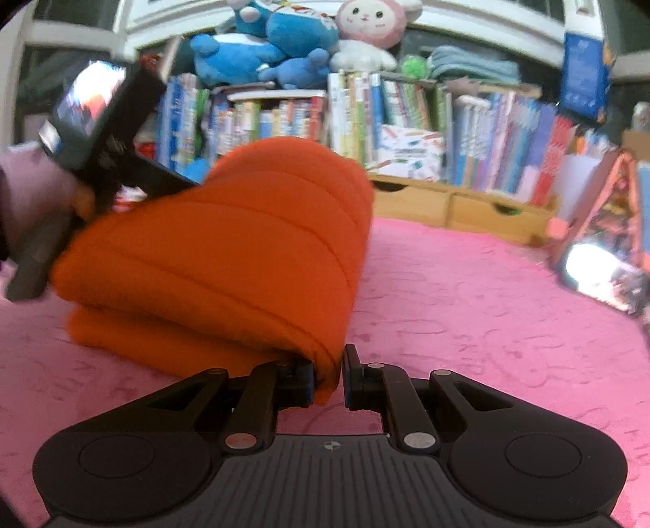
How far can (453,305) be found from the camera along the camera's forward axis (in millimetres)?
280

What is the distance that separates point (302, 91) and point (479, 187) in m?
0.383

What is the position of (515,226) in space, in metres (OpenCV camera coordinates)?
(0.352, -0.102, 0.501)

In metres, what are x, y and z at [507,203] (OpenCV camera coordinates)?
(0.336, -0.147, 0.500)

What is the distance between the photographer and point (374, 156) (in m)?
0.566

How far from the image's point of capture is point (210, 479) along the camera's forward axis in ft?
0.142

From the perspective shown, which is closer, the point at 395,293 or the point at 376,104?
the point at 395,293

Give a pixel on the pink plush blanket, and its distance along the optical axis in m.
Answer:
[466,308], 0.276 m

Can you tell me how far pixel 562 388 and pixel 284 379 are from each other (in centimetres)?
21.0

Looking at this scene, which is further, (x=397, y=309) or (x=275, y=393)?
(x=397, y=309)

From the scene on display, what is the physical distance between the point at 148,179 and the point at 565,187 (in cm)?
65.8

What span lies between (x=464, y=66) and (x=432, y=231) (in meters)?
0.370

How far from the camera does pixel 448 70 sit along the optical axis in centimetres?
48.4

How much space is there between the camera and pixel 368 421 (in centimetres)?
15.1

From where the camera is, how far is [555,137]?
1.464ft

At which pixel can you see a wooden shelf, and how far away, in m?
[459, 205], 0.511 m

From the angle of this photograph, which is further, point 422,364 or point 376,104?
point 376,104

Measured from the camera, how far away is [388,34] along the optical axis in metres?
0.482

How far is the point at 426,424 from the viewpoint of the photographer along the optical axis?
0.201 feet
